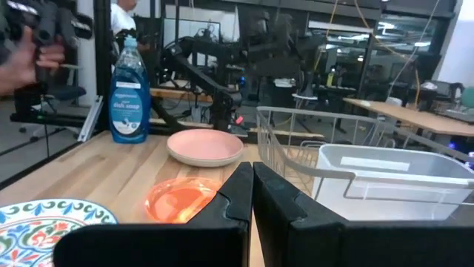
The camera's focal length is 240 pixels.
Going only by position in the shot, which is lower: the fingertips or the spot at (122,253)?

the spot at (122,253)

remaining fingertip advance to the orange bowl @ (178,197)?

roughly 0.268 m

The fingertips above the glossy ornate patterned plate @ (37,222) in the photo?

yes

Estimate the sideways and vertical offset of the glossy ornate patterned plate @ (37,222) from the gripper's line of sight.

left by 0.269 m / down by 0.164 m

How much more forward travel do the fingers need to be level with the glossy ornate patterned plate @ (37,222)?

roughly 0.153 m

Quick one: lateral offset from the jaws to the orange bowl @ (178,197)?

left by 0.114 m

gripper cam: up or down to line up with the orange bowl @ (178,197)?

down

